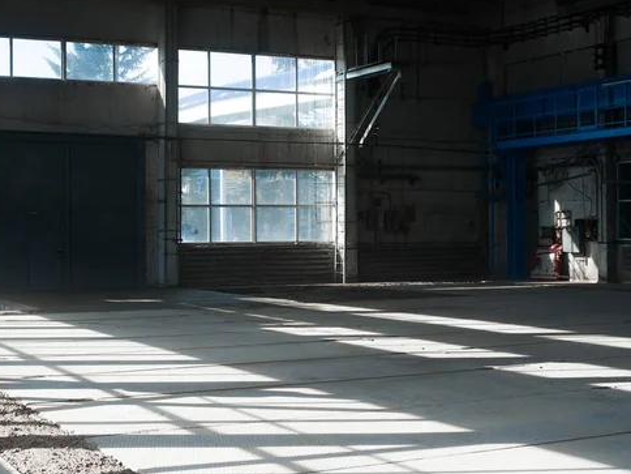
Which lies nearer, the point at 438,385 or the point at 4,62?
the point at 438,385

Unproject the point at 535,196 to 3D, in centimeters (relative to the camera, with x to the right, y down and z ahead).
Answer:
(684, -126, 2836)

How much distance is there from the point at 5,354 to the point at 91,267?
12.0m

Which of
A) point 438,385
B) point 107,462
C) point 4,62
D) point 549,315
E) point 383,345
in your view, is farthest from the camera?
point 4,62

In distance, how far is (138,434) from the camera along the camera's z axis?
7.03 metres

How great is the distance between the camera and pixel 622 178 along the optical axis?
25416mm

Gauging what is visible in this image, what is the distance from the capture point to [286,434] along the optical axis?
7.00 metres

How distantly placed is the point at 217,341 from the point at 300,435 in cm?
603

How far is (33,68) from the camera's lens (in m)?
23.0

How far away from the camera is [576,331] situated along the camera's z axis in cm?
1386

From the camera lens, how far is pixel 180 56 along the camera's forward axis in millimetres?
24606

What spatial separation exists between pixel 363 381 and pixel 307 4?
18.5 m

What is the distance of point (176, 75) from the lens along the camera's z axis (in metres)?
24.3

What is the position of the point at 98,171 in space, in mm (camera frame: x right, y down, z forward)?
(-5561, -1671, 23573)

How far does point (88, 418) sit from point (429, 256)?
68.4 ft

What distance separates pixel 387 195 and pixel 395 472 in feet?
71.2

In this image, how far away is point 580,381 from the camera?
928 cm

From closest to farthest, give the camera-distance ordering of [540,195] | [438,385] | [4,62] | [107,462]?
1. [107,462]
2. [438,385]
3. [4,62]
4. [540,195]

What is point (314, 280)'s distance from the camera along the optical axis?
86.0ft

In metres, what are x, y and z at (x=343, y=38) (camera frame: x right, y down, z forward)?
(0.81, -5.73, 26.43)

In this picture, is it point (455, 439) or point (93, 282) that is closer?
point (455, 439)

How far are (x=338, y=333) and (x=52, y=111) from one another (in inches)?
495

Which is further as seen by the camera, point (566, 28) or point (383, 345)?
point (566, 28)
